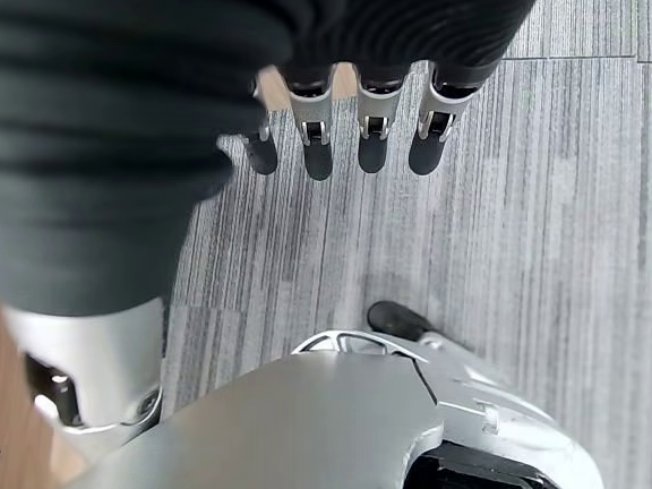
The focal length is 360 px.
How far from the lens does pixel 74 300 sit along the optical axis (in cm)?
5.9

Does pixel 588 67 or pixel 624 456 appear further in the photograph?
pixel 588 67

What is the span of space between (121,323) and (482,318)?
60.5 centimetres

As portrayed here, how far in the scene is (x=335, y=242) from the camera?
0.640 meters

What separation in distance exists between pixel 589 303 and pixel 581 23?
0.466 metres

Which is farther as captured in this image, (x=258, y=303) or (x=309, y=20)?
(x=258, y=303)

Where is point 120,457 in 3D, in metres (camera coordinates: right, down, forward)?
(-0.053, 0.055, 0.089)

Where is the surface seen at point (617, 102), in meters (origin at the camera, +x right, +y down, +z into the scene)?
(0.466, -0.227, 0.609)

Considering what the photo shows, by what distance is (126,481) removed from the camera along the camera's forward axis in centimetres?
8.2

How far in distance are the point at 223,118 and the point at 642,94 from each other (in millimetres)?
783

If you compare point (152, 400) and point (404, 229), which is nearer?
point (152, 400)

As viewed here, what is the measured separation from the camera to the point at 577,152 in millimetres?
606

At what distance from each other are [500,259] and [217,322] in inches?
19.64

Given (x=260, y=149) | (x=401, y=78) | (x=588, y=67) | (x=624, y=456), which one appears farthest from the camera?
(x=588, y=67)

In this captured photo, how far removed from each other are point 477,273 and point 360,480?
0.560 metres

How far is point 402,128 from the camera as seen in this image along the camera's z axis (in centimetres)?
65.1

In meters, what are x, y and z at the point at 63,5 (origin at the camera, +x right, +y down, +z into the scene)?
(-0.029, -0.026, 0.038)

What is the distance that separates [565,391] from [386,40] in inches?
25.65

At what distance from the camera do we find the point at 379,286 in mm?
618

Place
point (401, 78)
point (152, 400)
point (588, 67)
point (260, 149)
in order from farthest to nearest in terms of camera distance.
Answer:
1. point (588, 67)
2. point (260, 149)
3. point (401, 78)
4. point (152, 400)

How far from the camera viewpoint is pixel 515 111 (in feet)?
2.060

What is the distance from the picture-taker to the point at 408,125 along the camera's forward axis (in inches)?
25.60

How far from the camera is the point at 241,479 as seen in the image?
85 mm
